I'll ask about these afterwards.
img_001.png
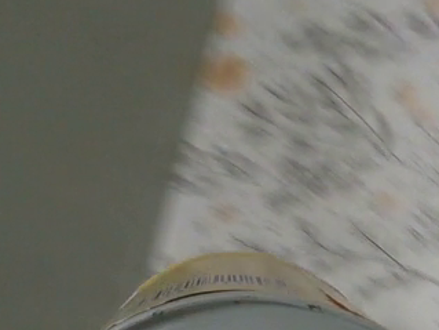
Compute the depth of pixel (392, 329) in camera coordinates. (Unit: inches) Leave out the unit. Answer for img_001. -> 11.0
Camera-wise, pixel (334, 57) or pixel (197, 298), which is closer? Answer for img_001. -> pixel (197, 298)
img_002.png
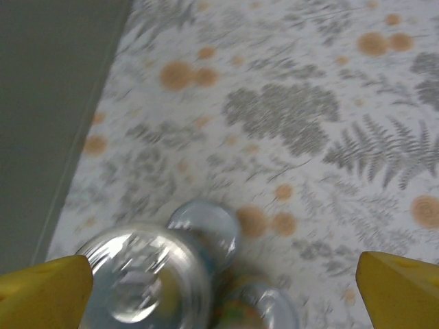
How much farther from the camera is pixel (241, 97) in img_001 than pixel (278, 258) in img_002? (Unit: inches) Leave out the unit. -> 2.1
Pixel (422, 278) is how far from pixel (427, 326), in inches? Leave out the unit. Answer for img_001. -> 1.0
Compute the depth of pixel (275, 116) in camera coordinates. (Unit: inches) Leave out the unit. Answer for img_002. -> 13.9
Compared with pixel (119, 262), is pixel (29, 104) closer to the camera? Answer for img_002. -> No
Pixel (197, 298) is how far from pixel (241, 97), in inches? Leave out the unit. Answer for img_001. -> 11.7
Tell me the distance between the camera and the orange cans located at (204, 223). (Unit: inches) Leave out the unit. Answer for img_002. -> 10.4
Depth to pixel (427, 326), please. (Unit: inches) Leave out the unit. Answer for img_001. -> 10.8
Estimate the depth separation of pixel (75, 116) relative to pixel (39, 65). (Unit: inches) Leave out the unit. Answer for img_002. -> 2.7
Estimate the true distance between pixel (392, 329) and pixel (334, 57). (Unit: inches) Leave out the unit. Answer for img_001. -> 6.8
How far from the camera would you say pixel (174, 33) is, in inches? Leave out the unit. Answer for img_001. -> 13.8
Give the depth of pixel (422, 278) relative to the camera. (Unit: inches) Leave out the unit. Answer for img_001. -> 11.2
